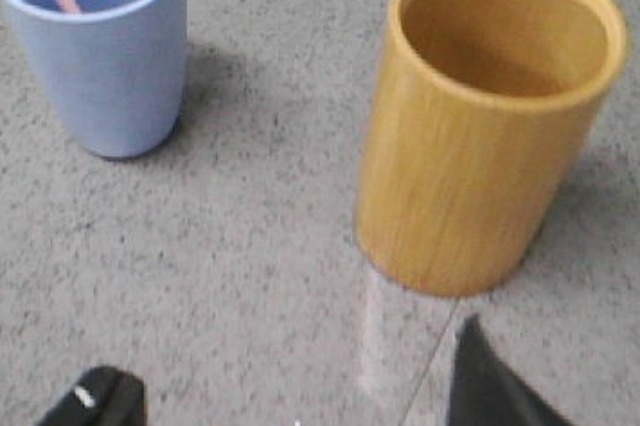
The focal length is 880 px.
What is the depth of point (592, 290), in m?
0.394
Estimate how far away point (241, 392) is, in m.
0.362
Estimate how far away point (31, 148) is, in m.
0.437
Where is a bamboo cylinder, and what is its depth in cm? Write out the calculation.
Position in the image: (506, 42)
Edge pixels: (381, 70), (569, 168)
Span in the image = sqrt((569 - 381)^2 + (168 - 70)^2) = 212 px
Real span ≈ 7.7 cm
Depth = focal length * real span / span in the image = 880 * 7.7 / 212 = 32.0 cm
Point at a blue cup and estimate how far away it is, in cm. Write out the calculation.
Position in the image: (106, 63)
Edge pixels: (11, 26), (186, 26)
Span in the image = 186 - 11 = 175 px
Real span ≈ 7.1 cm
Depth = focal length * real span / span in the image = 880 * 7.1 / 175 = 35.7 cm
